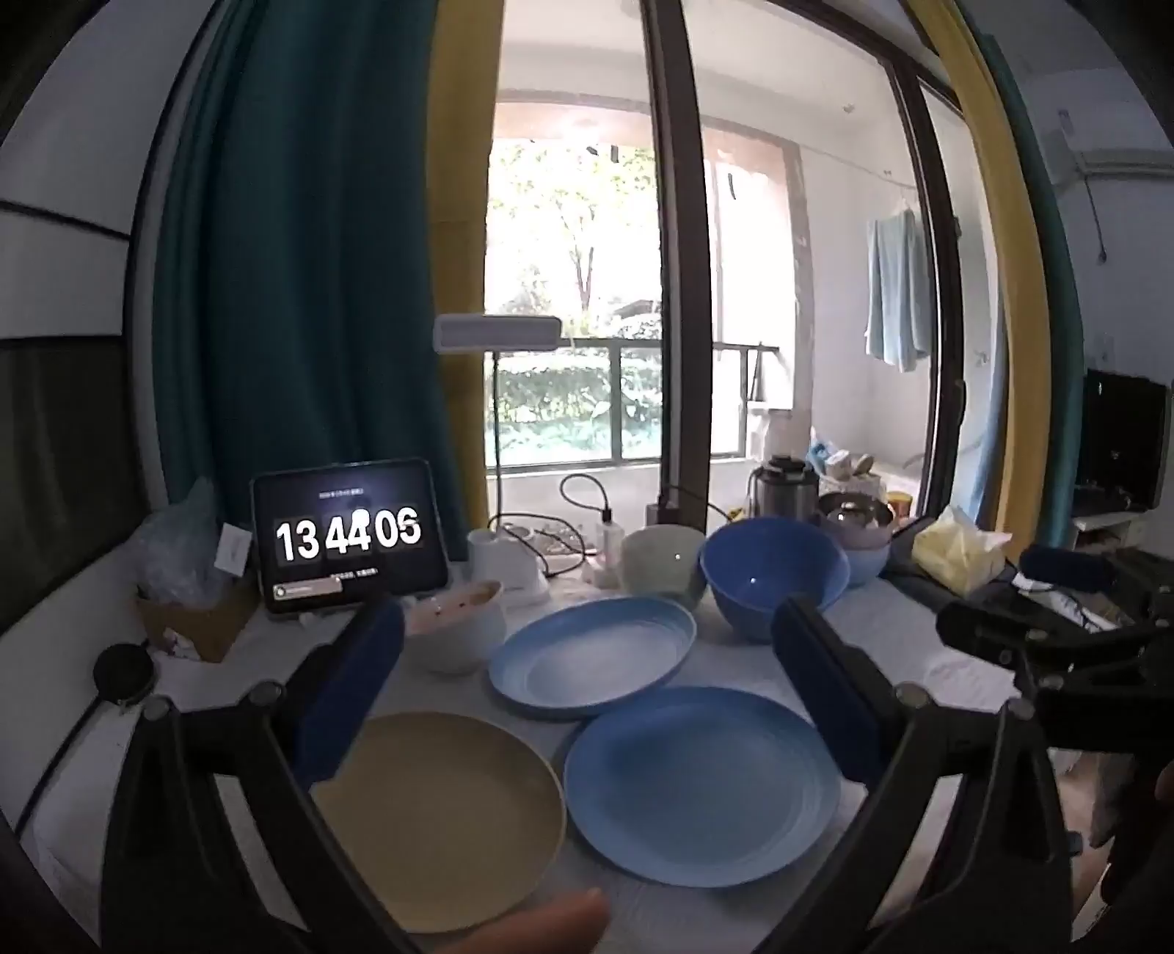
Q1. From this photo, how wide is the white bowl near (x=658, y=558)?
A1. approximately 8.8 centimeters

Q2. Do you think the big blue bowl near (x=760, y=561) or the blue plate near (x=690, y=787) is closer to the camera?
A2. the blue plate

